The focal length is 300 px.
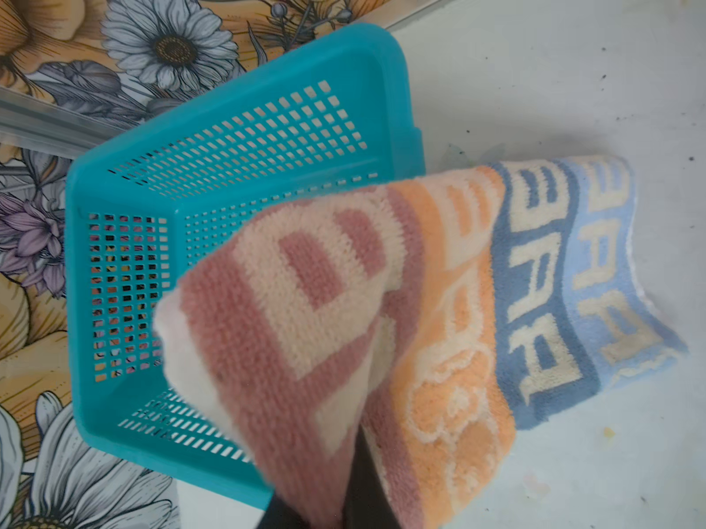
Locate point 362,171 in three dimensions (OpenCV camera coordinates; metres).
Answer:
(0.008, -0.078, 0.266)

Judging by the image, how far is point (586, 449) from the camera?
8.49 inches

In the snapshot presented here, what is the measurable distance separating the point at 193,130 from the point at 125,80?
0.18 meters

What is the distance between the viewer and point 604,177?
168mm

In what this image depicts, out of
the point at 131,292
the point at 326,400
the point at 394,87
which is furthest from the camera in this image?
the point at 131,292

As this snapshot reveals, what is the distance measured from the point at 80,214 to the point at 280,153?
222 millimetres

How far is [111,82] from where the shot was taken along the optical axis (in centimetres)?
30.4

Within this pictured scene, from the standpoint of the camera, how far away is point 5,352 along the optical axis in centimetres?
28.2

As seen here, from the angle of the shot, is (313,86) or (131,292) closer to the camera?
(313,86)

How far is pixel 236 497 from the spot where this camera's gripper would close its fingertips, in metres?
0.16

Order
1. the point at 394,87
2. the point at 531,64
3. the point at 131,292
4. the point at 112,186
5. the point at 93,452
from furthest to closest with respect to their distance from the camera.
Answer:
1. the point at 93,452
2. the point at 131,292
3. the point at 112,186
4. the point at 531,64
5. the point at 394,87

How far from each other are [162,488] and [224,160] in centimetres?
44.3

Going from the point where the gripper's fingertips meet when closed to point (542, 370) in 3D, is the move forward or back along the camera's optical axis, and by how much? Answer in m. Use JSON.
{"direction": "forward", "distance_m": 0.064}

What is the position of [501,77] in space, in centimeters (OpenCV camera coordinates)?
(11.0, -13.0, 22.7)

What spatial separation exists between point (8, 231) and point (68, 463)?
25.3cm

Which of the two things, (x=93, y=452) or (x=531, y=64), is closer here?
(x=531, y=64)

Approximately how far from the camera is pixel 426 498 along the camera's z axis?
3.89 inches

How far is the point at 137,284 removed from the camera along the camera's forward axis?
0.32 metres

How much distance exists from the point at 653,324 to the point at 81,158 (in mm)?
461

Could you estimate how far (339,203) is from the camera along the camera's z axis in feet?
0.24

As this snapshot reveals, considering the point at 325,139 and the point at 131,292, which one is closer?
the point at 325,139

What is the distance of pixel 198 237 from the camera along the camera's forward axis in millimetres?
349

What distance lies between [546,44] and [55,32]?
404 mm

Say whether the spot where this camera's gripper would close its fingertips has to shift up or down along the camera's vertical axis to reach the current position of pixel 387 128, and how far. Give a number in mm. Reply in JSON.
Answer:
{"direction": "up", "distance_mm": 115}

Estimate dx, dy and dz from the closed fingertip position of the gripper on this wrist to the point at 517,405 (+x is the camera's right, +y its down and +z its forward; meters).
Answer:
(0.085, 0.014, 0.053)

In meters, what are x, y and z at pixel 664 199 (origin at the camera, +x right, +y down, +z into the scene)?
(0.189, -0.037, 0.197)

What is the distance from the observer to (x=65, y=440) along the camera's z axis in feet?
1.05
